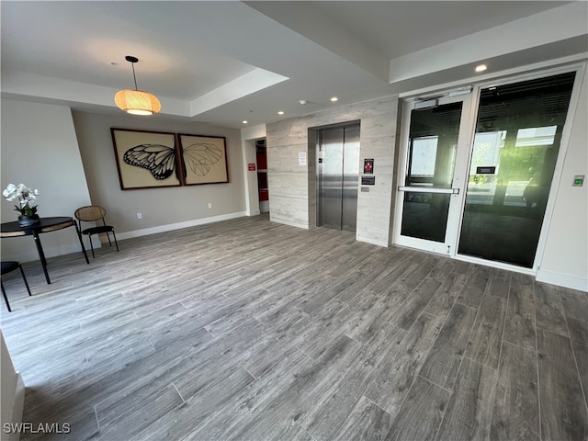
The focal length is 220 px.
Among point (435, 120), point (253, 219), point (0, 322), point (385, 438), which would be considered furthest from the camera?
point (253, 219)

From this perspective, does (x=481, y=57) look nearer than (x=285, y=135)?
Yes

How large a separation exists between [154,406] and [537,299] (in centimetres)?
379

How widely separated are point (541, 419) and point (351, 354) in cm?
113

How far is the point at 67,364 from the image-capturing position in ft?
5.89

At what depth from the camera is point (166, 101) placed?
455 cm

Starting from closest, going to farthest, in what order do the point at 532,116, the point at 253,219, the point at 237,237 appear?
the point at 532,116 < the point at 237,237 < the point at 253,219

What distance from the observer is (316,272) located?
3217mm

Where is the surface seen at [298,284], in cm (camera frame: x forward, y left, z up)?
(290, -5, -83)

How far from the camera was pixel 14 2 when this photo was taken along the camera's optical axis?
1.85 metres

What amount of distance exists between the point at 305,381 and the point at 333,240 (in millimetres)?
3131

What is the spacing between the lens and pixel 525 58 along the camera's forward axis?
7.89 ft

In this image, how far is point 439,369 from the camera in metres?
1.68

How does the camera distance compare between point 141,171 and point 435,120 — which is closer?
point 435,120

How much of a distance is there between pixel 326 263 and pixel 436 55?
9.98 feet

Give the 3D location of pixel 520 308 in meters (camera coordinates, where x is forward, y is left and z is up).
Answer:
(2.34, -2.38, -0.92)

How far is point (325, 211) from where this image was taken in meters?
5.40

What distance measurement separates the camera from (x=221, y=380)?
163 cm

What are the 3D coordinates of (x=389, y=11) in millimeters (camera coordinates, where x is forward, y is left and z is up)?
(2076, -886, 1946)

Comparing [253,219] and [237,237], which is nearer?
[237,237]

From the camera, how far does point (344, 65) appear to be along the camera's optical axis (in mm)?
2510

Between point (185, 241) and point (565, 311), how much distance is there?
5698 millimetres

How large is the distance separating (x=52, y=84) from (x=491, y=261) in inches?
280
